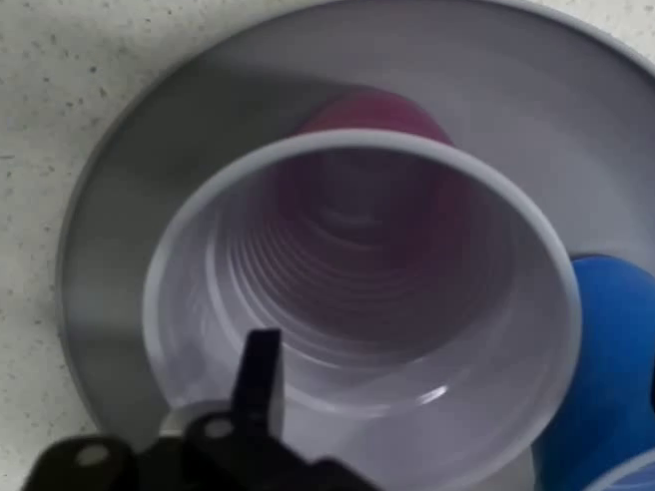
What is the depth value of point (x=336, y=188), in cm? 25.5
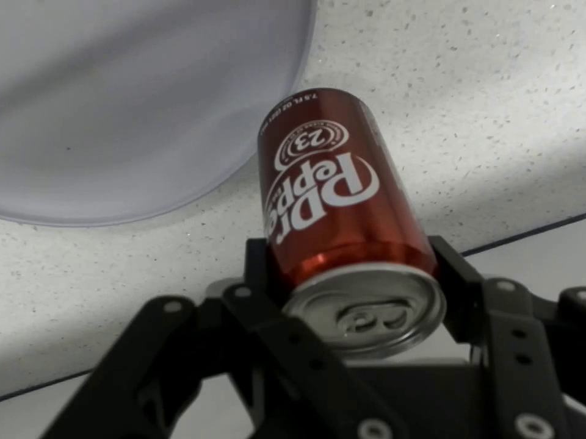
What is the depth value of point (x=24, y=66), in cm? 21.5
